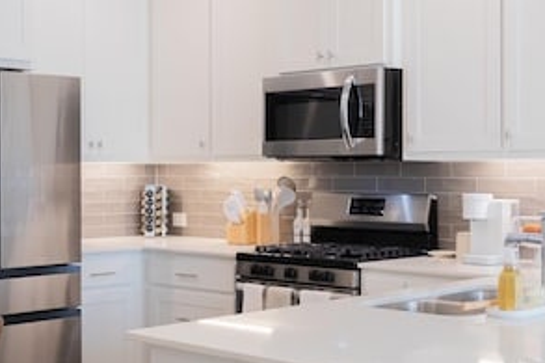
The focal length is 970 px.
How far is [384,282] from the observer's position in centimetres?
416

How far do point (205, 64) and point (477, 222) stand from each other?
1.93m

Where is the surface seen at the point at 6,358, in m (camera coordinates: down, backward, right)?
(0.80, -4.37, -1.20)

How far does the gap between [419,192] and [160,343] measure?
2643 millimetres

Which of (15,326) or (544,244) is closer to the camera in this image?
(544,244)

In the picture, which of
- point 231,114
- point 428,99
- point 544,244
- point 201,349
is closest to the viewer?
point 201,349

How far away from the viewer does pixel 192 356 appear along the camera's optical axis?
92.0 inches

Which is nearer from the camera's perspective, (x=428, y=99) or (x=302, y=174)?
(x=428, y=99)

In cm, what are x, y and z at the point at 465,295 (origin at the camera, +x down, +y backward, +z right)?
(38, -318, 64)

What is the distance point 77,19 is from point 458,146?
2286mm

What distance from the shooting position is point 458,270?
3.96 meters

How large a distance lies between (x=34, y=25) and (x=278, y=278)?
1.83m

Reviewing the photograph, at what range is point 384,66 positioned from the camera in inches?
173

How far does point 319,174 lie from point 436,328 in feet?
9.13

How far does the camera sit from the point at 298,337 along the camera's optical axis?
2319 millimetres

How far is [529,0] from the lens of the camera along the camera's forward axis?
398cm

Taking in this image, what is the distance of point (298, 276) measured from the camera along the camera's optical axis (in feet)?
14.6

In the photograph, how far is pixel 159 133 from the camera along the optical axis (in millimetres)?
5623

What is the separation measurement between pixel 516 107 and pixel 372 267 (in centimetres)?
91

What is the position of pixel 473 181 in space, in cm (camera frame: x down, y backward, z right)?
(0, -453, 95)

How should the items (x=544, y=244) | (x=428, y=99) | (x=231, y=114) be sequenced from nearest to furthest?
(x=544, y=244) < (x=428, y=99) < (x=231, y=114)

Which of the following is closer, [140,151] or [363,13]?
[363,13]

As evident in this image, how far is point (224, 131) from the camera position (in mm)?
5278
